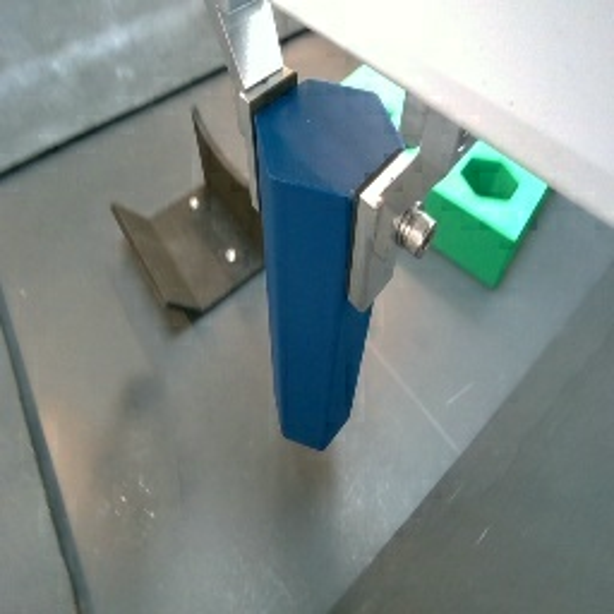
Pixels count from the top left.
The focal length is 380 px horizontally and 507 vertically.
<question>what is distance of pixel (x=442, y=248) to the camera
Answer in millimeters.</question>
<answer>368 mm from the camera.</answer>
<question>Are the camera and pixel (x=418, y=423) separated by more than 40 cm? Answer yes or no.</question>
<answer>No</answer>
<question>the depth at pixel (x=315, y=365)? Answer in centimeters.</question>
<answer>The camera is 17 cm from pixel (x=315, y=365).</answer>
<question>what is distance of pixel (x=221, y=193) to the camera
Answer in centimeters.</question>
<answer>Around 39 cm.</answer>
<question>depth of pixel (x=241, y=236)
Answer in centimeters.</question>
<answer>38 cm or so.</answer>
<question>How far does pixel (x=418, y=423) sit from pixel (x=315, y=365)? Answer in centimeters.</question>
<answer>approx 15 cm</answer>
